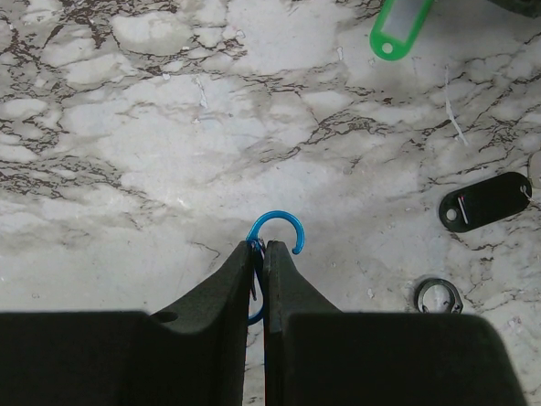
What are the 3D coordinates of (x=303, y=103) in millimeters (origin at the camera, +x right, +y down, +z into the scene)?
(17, -51, 183)

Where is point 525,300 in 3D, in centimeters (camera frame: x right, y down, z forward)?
(13.2, 5.1, 18.1)

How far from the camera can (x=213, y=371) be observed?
2.09 inches

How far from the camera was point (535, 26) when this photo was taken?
7.30 inches

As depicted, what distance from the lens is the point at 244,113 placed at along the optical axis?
182mm

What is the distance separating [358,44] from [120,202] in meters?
0.146

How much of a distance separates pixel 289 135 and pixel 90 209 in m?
0.106

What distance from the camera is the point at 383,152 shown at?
0.599 ft

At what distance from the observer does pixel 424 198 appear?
0.598 feet

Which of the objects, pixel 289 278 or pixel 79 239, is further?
pixel 79 239

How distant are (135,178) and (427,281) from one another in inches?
6.16

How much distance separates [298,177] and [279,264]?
0.254ft

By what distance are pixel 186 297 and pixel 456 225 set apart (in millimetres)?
148

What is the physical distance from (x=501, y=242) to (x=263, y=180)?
12.7 centimetres

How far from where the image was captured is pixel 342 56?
7.24 inches

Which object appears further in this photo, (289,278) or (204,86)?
(204,86)

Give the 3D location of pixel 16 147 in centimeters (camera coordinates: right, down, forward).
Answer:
(-12.7, -2.8, 18.1)

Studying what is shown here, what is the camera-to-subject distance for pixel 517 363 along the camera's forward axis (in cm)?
18.0

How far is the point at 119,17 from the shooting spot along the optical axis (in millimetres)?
183

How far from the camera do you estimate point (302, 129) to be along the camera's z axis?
0.599ft
